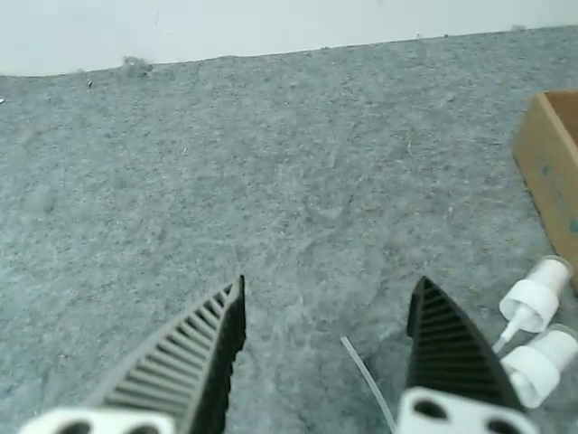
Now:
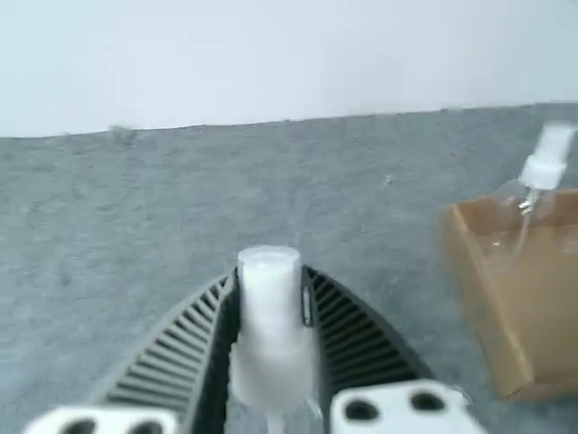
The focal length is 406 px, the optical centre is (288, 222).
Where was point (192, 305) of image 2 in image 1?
on the gripper
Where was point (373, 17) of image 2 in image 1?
out of view
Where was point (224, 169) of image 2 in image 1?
[252, 94]
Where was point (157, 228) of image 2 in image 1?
[171, 152]
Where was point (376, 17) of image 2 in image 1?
out of view
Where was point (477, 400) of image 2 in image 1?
out of view
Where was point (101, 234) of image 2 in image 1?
[106, 159]
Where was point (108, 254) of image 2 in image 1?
[112, 179]
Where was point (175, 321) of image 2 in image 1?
on the gripper
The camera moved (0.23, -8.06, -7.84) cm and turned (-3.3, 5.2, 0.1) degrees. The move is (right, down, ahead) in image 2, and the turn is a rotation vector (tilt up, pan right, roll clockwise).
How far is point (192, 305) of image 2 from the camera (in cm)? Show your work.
Match in image 1: it moves with the camera, so can't triangulate
Depth by eye ~ 10.9 cm
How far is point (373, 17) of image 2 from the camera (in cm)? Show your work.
Match in image 1: out of view, so can't triangulate
Depth by eye ~ 40.8 cm
